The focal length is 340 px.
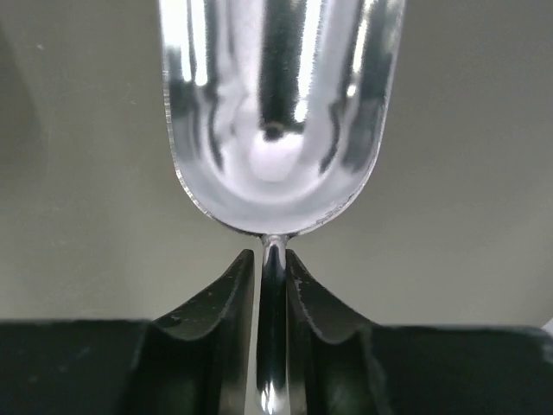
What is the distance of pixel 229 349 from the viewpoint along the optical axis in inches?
2.62

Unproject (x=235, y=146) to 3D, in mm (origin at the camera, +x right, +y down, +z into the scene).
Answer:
(-14, -21, 114)

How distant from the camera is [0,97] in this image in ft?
0.38

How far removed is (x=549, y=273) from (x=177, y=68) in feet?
0.74

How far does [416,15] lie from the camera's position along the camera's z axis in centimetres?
10.8

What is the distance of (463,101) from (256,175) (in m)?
0.08

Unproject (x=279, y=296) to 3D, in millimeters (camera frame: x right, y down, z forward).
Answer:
(1, 28, 112)

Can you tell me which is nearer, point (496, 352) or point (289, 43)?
point (496, 352)

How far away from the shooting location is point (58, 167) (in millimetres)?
135

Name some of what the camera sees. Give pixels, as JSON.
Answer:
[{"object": "clear scoop", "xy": [276, 112]}]

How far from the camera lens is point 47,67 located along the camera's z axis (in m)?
0.11

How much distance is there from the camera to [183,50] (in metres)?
0.11

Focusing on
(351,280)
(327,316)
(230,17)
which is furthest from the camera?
(351,280)

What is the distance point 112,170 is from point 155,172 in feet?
0.06

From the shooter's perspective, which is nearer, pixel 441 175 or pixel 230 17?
pixel 230 17

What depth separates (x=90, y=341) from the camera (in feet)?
0.11

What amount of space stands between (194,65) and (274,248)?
0.217ft

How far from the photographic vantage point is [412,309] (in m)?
0.21
